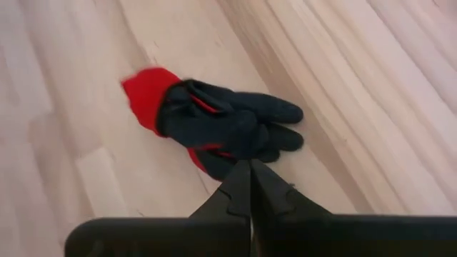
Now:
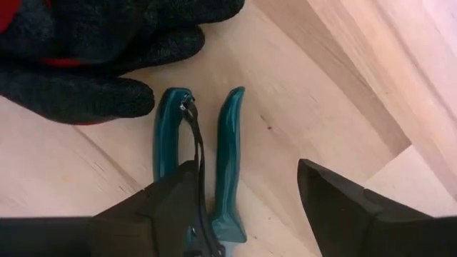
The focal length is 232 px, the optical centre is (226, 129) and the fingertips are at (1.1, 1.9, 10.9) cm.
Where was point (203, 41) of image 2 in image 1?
[280, 157]
